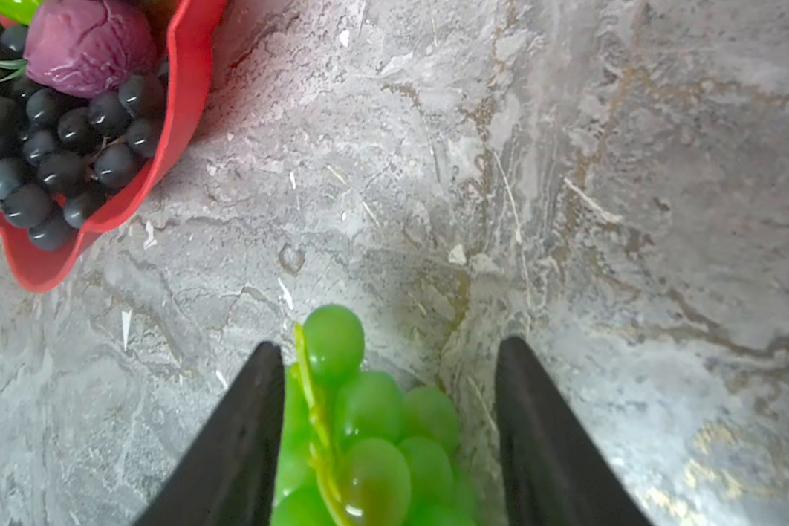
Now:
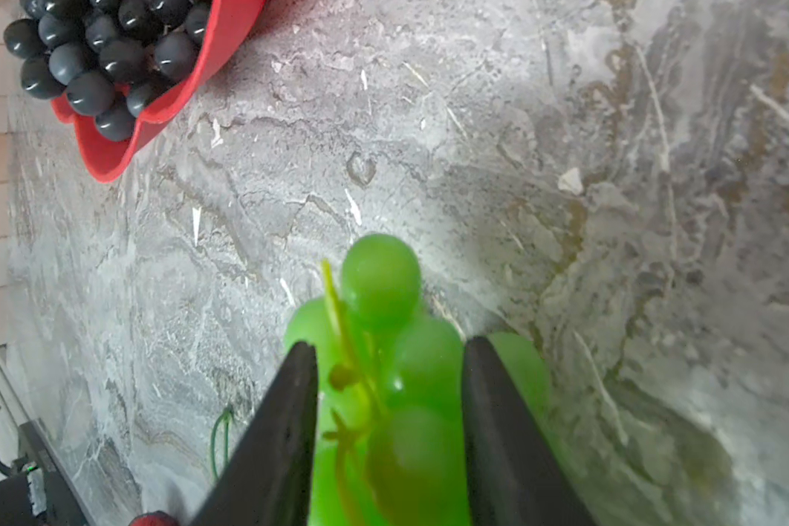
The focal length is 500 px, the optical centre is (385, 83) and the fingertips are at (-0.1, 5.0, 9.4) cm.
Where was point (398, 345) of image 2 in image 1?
[349, 397]
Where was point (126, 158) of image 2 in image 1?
[66, 267]
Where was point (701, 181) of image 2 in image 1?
[541, 248]
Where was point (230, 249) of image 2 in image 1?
[163, 348]
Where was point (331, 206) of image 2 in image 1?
[265, 294]
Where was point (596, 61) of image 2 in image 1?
[469, 162]
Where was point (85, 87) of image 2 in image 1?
[22, 200]
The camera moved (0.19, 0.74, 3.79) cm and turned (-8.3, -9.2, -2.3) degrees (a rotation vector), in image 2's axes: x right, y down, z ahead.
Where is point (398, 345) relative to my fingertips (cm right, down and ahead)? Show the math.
In image 1: (349, 397)
Lens distortion: small, but non-square pixels can throw off triangulation
Depth ≈ 9.5 cm
Right of the camera ≈ 0.3 cm
Down from the camera ≈ 4.7 cm
From the fingertips = (right, down, depth) - fingertips = (0.3, 4.7, 9.5) - (-0.1, 5.0, 9.4) = (0.4, -0.3, 0.1) cm
Between the fingers? yes
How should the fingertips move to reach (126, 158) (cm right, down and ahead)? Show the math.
In image 1: (66, 267)
Lens distortion: small
Without the rotation = (66, 267) rotated by (8.3, 9.2, 2.3) degrees = (174, 167)
Parallax in x = 174 - 126 = 48 px
Pixels from centre = 174 - 385 = -211 px
Depth = (focal length × move right - pixels from centre × move ahead) / parallax = (500 × 0.19 - (-211) × 3.79) / 48 = (95 - (-799.69)) / 48 = 894.69 / 48 = 18.6 cm
Right of the camera ≈ -9.6 cm
Down from the camera ≈ 2.6 cm
From the fingertips = (right, down, depth) - fingertips = (-9.6, 2.6, 18.6) - (-0.1, 5.0, 9.4) = (-9.5, -2.4, 9.2) cm
Between the fingers? no
